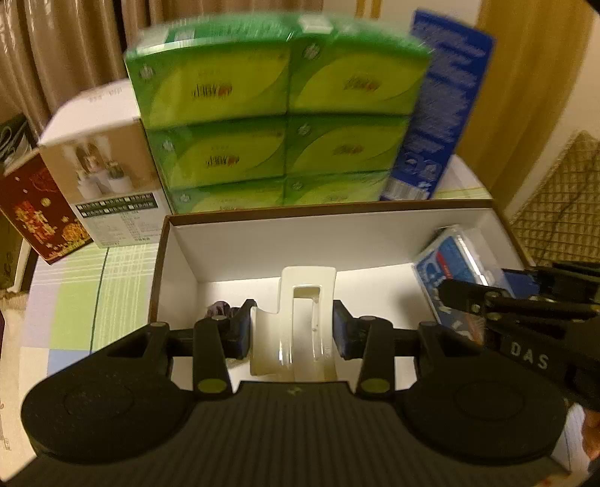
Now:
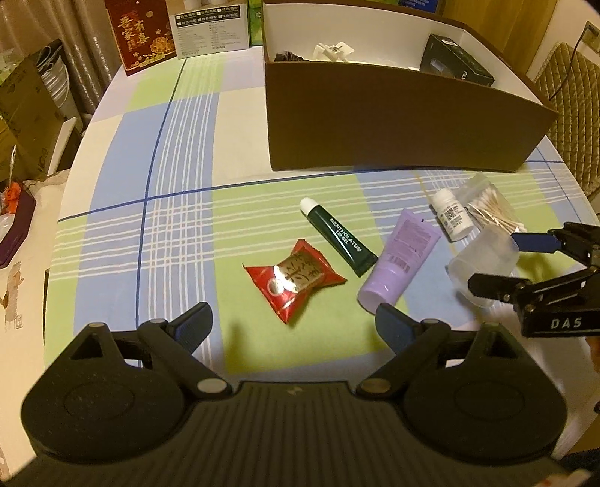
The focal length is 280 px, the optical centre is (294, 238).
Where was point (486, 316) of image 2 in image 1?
out of view
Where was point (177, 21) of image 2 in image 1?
[80, 211]
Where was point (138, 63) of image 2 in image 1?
[56, 253]
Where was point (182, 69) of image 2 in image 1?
[101, 278]
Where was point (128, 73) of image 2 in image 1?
[49, 262]
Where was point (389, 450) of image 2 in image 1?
on the gripper
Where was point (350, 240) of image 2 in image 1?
out of view
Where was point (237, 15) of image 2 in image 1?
[153, 205]
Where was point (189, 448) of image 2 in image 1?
on the gripper
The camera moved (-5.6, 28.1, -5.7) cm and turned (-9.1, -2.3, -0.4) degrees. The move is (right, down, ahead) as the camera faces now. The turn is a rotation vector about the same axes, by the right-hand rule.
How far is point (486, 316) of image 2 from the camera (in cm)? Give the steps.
In image 1: out of view, so can't triangulate
Depth by eye ≈ 20.4 cm
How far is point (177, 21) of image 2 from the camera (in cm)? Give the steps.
In image 1: (80, 211)
Lens distortion: too large to triangulate
Depth by eye ≈ 32.5 cm
